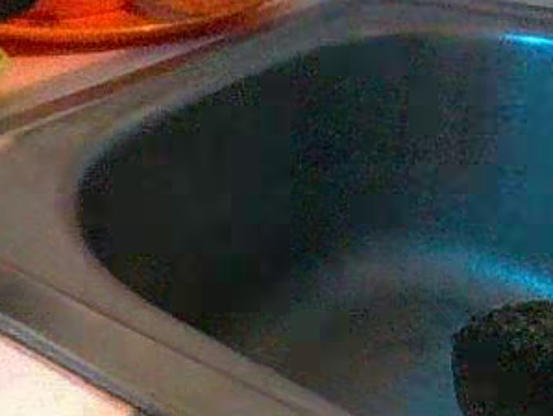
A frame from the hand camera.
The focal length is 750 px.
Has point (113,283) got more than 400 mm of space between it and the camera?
No.
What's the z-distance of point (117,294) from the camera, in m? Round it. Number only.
0.19
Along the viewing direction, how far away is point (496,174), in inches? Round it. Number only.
19
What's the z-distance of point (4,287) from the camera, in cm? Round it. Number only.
19
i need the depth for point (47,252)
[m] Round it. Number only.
0.21
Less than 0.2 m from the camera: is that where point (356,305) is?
No.
